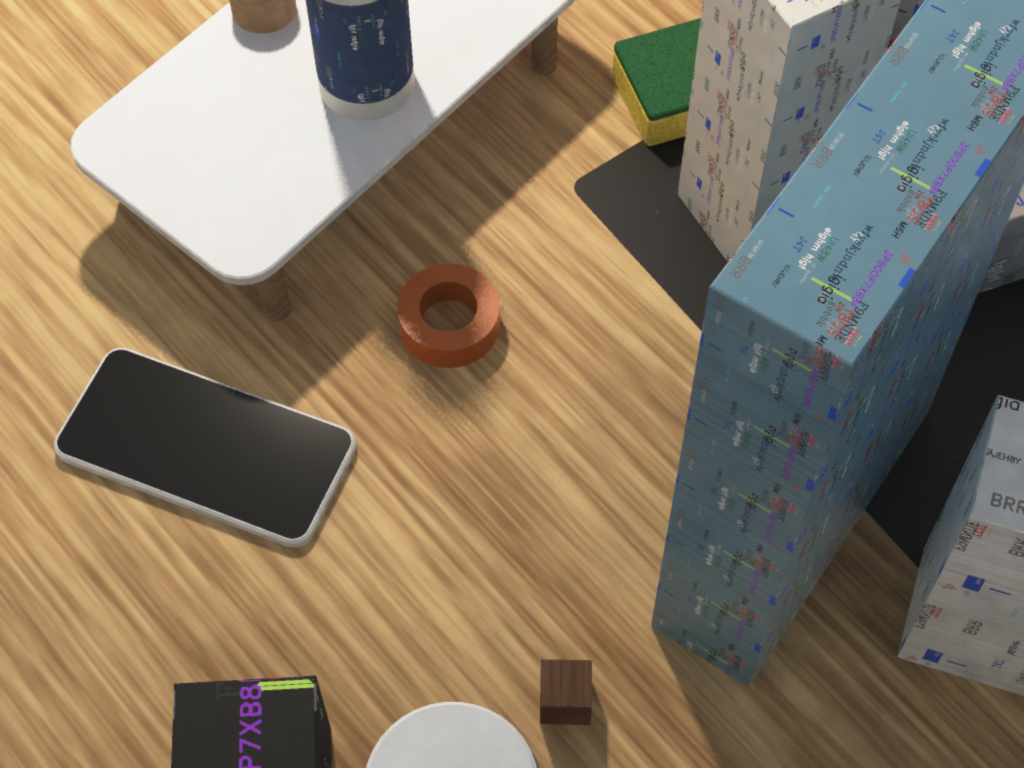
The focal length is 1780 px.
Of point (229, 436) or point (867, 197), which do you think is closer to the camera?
point (867, 197)

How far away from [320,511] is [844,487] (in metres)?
0.284

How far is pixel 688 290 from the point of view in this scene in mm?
1002

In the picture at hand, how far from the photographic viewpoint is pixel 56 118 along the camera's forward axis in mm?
1064

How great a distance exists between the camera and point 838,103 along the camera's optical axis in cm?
89.9

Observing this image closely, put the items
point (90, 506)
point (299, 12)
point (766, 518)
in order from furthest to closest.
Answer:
point (299, 12) > point (90, 506) > point (766, 518)

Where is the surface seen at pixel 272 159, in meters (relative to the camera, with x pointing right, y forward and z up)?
(-0.130, 0.966, 0.122)

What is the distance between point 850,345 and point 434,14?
47.7 centimetres

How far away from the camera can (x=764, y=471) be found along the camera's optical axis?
70.4 cm

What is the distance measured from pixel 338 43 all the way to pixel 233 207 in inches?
4.11

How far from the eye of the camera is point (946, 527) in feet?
2.743

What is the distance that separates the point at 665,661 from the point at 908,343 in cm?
25.0

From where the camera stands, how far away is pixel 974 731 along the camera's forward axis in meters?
0.875

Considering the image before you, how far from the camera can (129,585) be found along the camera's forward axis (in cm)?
91.5

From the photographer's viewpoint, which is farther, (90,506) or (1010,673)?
(90,506)

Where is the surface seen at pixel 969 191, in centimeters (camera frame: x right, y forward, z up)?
(16.6, 64.4, 7.0)

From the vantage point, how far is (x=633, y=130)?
1.058m
